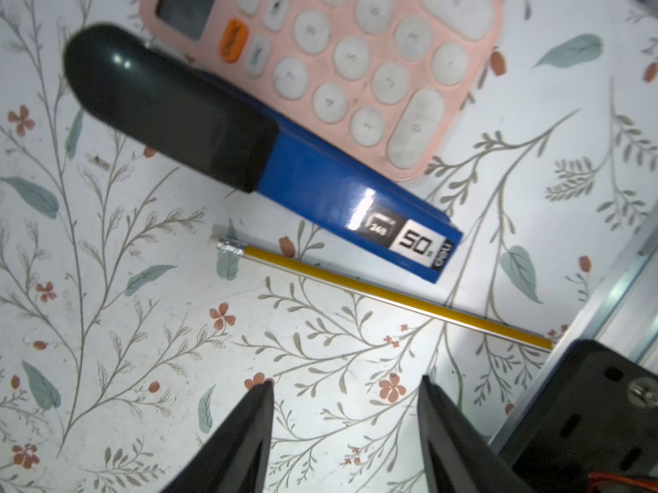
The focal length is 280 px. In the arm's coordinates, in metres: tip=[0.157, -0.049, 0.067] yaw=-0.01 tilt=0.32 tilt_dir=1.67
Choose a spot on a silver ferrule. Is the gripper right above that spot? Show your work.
Silver ferrule: at (232, 247)
Spot straight below the gripper: (355, 321)
Offset right in the picture ≈ -0.065 m
Offset up in the picture ≈ 0.039 m
Picture right, in the arm's axes = (cos(yaw), sin(yaw)) = (cos(-0.01), sin(-0.01)) = (1.000, -0.010)
Picture up, in the arm's axes = (-sin(yaw), cos(yaw)) = (0.010, 1.000)
Move = offset right × picture right + offset up × picture up = -0.065 × (1.000, -0.010) + 0.039 × (0.010, 1.000) = (-0.065, 0.040) m
Target = tip + move = (0.157, -0.049) + (-0.065, 0.040) = (0.092, -0.009) m
Distance to move = √((-0.065)² + 0.040²) = 0.076 m
Lined up (within 0.02 m)? 0.076 ≥ 0.02, so no
